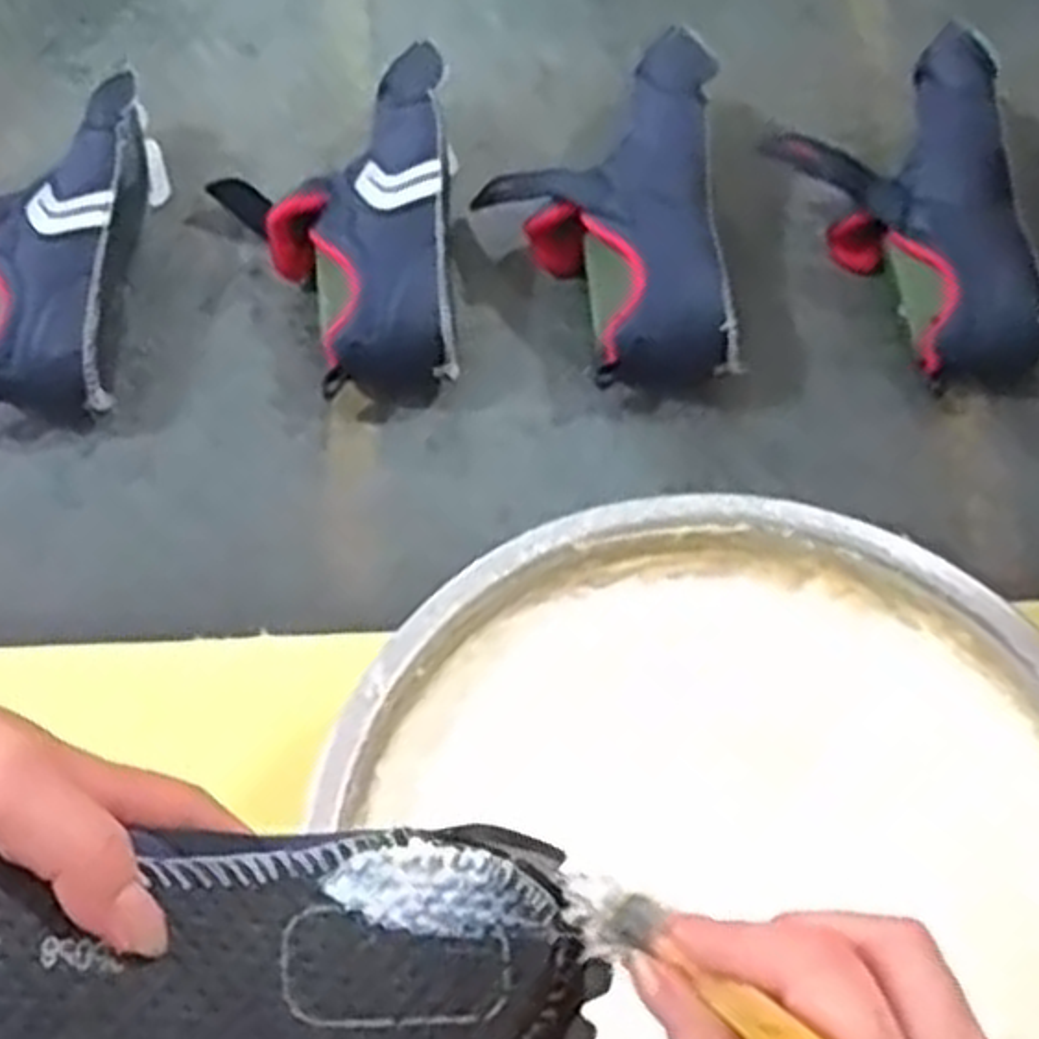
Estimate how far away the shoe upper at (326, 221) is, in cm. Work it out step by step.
Endpoints: (423, 40), (420, 404)
Real size ≈ 21.5 cm
Apparent size = √((423 − 420)² + (404 − 40)²) = 364 px
Focal length ≈ 1300 px
Distance = focal length × real size / apparent size = 1300 × 21.5 / 364 = 76.8 cm
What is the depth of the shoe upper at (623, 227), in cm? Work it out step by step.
Endpoints: (670, 27), (668, 391)
Real size ≈ 21.6 cm
Apparent size = √((670 − 668)² + (391 − 27)²) = 364 px
Distance = focal length × real size / apparent size = 1300 × 21.6 / 364 = 77.1 cm
